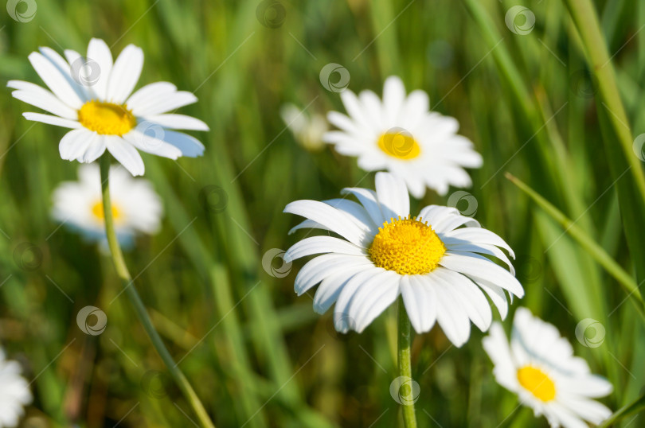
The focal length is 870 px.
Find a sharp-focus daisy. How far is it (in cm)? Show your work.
Pixel: (401, 261)
Endpoints: (291, 230), (523, 292)
Apparent span = √((523 - 291)² + (292 - 230)²) = 240 px
Real span ≈ 4.8 cm
Depth = focal length × real span / apparent span = 870 × 4.8 / 240 = 17.4 cm
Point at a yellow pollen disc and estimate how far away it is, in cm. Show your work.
Pixel: (407, 247)
Endpoints: (372, 244), (445, 250)
Apparent span = √((445 - 372)² + (250 - 244)²) = 73 px
Real span ≈ 1.5 cm
Depth = focal length × real span / apparent span = 870 × 1.5 / 73 = 17.9 cm
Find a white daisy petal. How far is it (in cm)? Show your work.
Pixel: (482, 271)
Endpoints: (443, 257), (523, 289)
Apparent span = √((523 - 443)² + (289 - 257)²) = 86 px
Real span ≈ 1.7 cm
Depth = focal length × real span / apparent span = 870 × 1.7 / 86 = 17.2 cm
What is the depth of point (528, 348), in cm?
24.0
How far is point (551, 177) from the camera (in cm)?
22.7
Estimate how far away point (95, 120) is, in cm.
18.8
